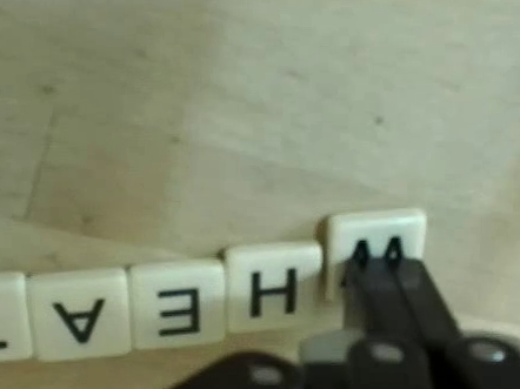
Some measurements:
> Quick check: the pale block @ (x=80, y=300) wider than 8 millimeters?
yes
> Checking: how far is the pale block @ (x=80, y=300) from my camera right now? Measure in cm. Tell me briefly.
The pale block @ (x=80, y=300) is at a depth of 16.3 centimeters.
